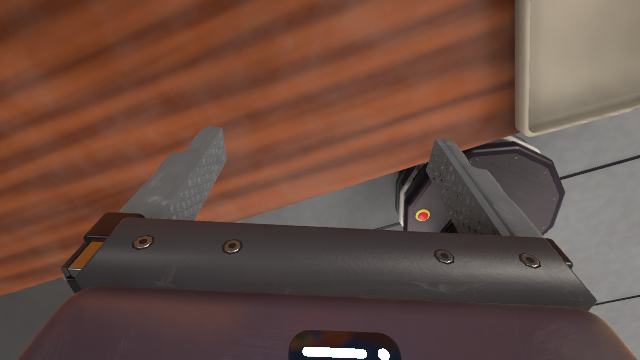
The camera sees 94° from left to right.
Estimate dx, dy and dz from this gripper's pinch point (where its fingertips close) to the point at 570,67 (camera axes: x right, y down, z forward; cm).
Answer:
(21.7, -8.3, 10.4)

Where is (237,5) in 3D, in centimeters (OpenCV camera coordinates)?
(-6.9, -14.6, 25.2)

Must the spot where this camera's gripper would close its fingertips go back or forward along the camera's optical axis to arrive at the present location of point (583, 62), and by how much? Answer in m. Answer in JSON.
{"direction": "forward", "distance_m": 0.101}

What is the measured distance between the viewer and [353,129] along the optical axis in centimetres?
30.6

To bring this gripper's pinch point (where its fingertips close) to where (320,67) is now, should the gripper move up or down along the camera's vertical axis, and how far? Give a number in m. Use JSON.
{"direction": "up", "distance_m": 0.086}

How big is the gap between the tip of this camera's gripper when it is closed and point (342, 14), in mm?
154

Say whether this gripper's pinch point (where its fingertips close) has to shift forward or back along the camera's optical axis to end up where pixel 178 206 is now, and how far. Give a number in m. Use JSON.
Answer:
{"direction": "back", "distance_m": 0.055}

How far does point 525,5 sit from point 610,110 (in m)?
0.134

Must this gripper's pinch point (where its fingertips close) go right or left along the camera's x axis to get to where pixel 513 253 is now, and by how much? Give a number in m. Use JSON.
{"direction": "right", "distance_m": 0.043}

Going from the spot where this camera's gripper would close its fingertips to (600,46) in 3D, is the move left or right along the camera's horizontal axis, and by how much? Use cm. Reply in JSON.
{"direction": "right", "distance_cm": 23.5}

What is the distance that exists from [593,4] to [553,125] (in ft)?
0.323

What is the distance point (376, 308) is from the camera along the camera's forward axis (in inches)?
2.33

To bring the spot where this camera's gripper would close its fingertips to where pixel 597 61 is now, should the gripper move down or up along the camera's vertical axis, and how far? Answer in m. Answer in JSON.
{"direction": "up", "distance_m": 0.087}

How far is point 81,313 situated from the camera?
55 millimetres

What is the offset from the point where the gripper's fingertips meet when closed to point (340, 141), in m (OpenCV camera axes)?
(0.017, -0.023, 0.150)

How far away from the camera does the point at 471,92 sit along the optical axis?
0.284m

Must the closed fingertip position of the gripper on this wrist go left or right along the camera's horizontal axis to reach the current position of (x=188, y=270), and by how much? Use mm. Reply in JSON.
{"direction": "left", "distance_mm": 33}

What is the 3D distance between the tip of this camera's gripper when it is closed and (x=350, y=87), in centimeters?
14.3

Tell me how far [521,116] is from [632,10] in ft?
0.356

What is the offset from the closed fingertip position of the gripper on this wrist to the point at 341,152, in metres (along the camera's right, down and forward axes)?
(0.018, -0.013, 0.156)
